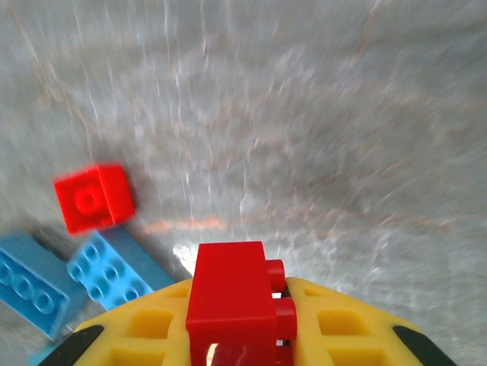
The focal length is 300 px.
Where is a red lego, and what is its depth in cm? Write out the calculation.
Location: (93, 194)
Edges: (60, 208), (129, 187)
Size in pixels = √((129 - 60)² + (208 - 187)²) = 72 px
Physical size ≈ 3.8 cm
Depth = focal length × physical size / size in pixels = 300 × 3.8 / 72 = 15.8 cm
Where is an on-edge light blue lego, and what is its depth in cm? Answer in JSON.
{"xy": [117, 272], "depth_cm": 15.7}
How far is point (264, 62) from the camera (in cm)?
15.1
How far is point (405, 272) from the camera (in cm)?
14.5
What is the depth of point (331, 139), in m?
0.147
